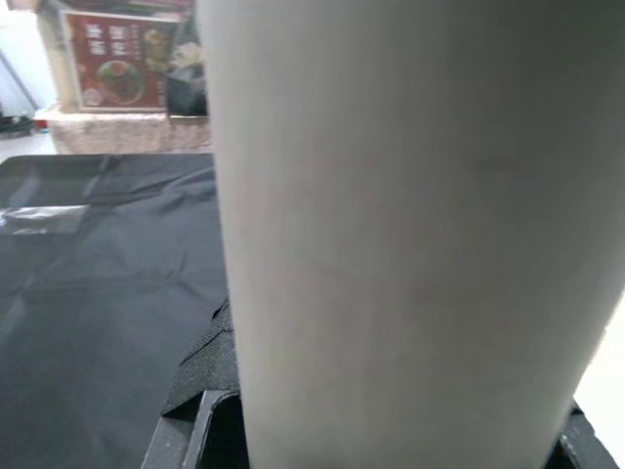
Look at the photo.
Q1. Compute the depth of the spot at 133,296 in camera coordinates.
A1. 32.8 cm

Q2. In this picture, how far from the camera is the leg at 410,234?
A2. 4.0 cm

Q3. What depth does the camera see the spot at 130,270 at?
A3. 35.8 cm

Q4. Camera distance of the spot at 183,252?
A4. 38.8 cm

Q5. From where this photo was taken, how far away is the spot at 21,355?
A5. 26.9 cm

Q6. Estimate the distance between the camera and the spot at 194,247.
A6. 39.6 cm

